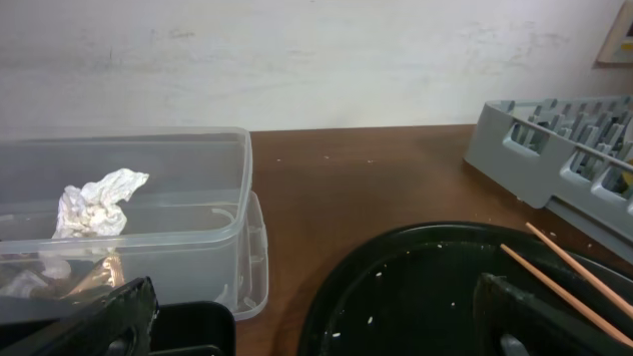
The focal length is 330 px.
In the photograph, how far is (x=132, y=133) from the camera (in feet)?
1.160

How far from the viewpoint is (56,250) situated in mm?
195

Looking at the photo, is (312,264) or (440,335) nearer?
(440,335)

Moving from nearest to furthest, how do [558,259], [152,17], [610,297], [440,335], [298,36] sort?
1. [440,335]
2. [610,297]
3. [558,259]
4. [152,17]
5. [298,36]

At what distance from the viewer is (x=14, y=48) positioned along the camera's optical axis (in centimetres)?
47.3

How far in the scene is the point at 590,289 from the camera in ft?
1.059

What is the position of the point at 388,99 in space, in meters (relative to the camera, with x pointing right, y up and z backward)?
(0.144, 0.157, -0.653)

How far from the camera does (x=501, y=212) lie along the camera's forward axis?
0.440m

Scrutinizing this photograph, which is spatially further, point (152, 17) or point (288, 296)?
point (152, 17)

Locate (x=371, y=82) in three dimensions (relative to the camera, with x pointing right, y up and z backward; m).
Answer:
(0.105, 0.184, -0.626)

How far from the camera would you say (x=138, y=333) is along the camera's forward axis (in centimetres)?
8.6

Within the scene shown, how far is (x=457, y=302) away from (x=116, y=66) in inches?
22.72

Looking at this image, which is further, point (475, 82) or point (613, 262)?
point (475, 82)

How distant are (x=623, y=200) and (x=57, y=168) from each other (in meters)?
0.621

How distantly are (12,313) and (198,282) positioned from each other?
124 mm

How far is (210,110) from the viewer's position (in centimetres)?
58.3

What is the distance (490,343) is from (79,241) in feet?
0.720

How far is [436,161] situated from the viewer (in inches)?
22.09

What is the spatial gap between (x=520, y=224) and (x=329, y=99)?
0.380 metres

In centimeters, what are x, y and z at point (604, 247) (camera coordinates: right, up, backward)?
(34.4, -8.2, -38.3)

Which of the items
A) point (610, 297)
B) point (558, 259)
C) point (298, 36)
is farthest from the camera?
point (298, 36)

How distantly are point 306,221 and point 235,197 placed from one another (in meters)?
0.094

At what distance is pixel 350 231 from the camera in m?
0.388
